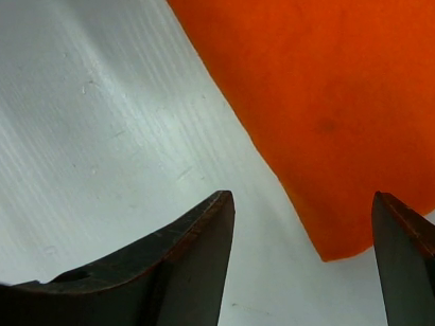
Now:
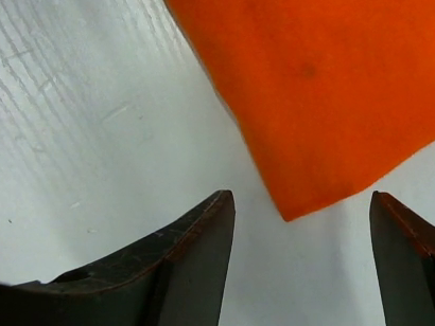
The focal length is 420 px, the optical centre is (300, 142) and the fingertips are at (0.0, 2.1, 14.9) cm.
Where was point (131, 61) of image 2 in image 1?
[194, 132]
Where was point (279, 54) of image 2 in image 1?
[299, 113]
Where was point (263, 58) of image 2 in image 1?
[285, 118]
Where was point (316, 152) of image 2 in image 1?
[342, 201]
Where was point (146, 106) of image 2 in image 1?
[208, 168]
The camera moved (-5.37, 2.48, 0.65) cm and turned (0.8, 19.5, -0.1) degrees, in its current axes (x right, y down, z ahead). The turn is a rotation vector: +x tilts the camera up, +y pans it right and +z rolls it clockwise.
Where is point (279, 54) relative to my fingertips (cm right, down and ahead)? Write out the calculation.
In image 1: (299, 113)
Lens distortion: small
With the camera's turn undone = (299, 113) rotated by (-0.8, -19.5, 0.1) degrees = (150, 117)
Shift in x = 150 − 279 = -129 px
Pixels from centre = 150 − 300 = -150 px
Depth = (focal length × move right − pixels from centre × move ahead) ÷ shift = (420 × (-5.37) − (-150) × 0.65) ÷ (-129) = (-2255.4 − (-97.5)) ÷ (-129) = -2157.9 ÷ (-129) = 16.7 cm
Right of the camera = (x − centre x) × depth ÷ focal length = (279 − 300) × 16.7 ÷ 420 = -0.8 cm
Down from the camera = (y − centre y) × depth ÷ focal length = (54 − 142) × 16.7 ÷ 420 = -3.5 cm
Offset = (right, down, depth) − fingertips = (-0.8, -3.5, 16.7) − (0.0, 2.1, 14.9) = (-0.8, -5.6, 1.8) cm
Would the fingertips close on that exact spot? no
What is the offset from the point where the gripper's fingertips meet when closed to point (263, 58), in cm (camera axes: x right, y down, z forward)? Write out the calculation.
In image 1: (285, 118)
Lens distortion: small
With the camera's turn undone = (285, 118) rotated by (-0.8, -19.5, 0.1) degrees = (134, 122)
Shift in x = 134 − 263 = -129 px
Pixels from centre = 134 − 300 = -166 px
Depth = (focal length × move right − pixels from centre × move ahead) ÷ shift = (420 × (-5.37) − (-166) × 0.65) ÷ (-129) = (-2255.4 − (-107.9)) ÷ (-129) = -2147.5 ÷ (-129) = 16.6 cm
Right of the camera = (x − centre x) × depth ÷ focal length = (263 − 300) × 16.6 ÷ 420 = -1.5 cm
Down from the camera = (y − centre y) × depth ÷ focal length = (58 − 142) × 16.6 ÷ 420 = -3.3 cm
Offset = (right, down, depth) − fingertips = (-1.5, -3.3, 16.6) − (0.0, 2.1, 14.9) = (-1.5, -5.4, 1.7) cm
Would the fingertips close on that exact spot? no
